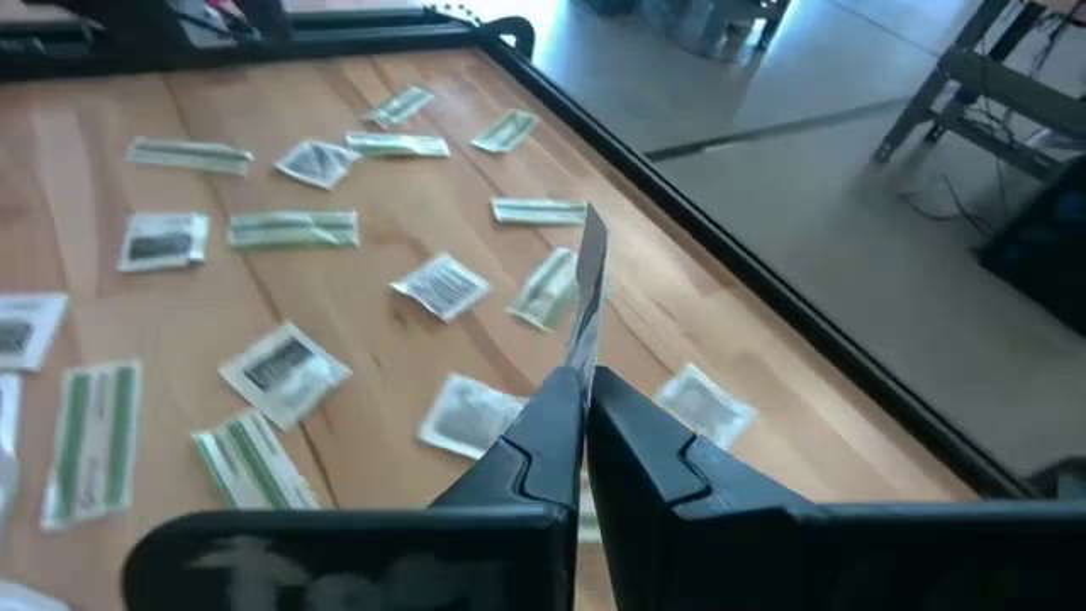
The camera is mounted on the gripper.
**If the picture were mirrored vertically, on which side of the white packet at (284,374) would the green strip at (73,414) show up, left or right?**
Left.

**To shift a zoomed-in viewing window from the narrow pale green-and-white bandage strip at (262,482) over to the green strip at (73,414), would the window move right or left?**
Left.

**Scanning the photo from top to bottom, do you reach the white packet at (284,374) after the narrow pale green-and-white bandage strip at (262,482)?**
No.

